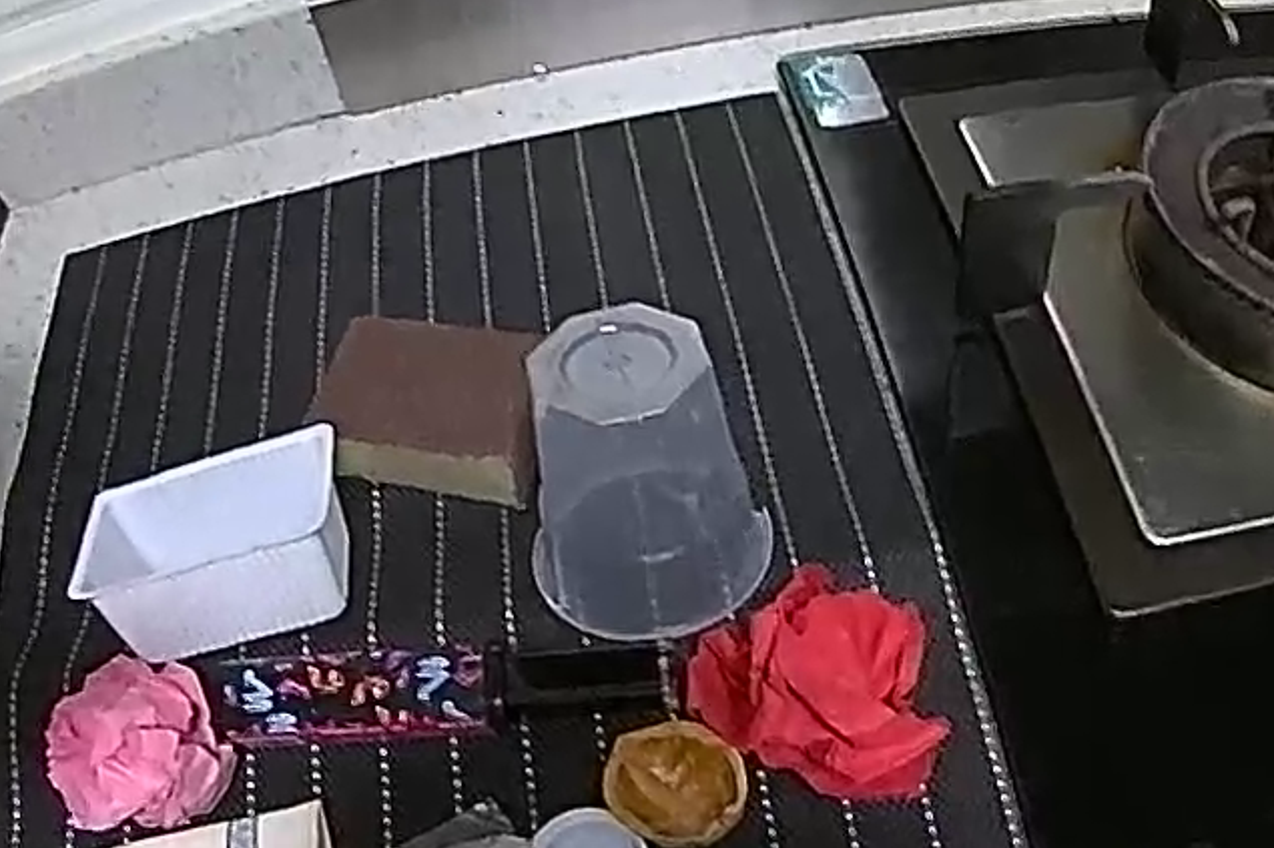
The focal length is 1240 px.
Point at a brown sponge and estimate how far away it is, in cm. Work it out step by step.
Location: (430, 409)
Opposite edges: (415, 486), (442, 324)
Size in pixels = √((442 - 415)² + (486 - 324)²) = 164 px
Physical size ≈ 5.2 cm
Depth = focal length × physical size / size in pixels = 1240 × 5.2 / 164 = 39.3 cm
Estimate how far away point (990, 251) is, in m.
0.34
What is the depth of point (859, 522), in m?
0.35
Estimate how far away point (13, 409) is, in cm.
43.4
